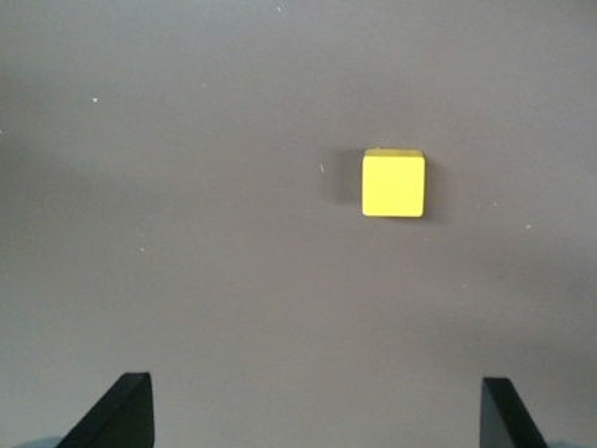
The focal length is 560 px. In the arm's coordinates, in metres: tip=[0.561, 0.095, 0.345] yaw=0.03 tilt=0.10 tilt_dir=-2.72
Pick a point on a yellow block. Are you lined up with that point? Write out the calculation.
Yellow block: pixel (392, 171)
Where the gripper would land: (378, 202)
Offset right in the picture: about 0.012 m
Offset up in the picture: about 0.026 m
Picture right, in the arm's axes = (cos(yaw), sin(yaw)) = (cos(0.03), sin(0.03)) = (1.000, 0.030)
Picture up, in the arm's axes = (-sin(yaw), cos(yaw)) = (-0.030, 1.000)
Move = offset right * picture right + offset up * picture up = 0.012 * (1.000, 0.030) + 0.026 * (-0.030, 1.000) = (0.011, 0.026) m
Goal = tip + move = (0.561, 0.095) + (0.011, 0.026) = (0.572, 0.121) m
Distance to move = sqrt(0.011^2 + 0.026^2) = 0.028 m
Lined up (within 0.02 m)? 0.028 >= 0.02, so no
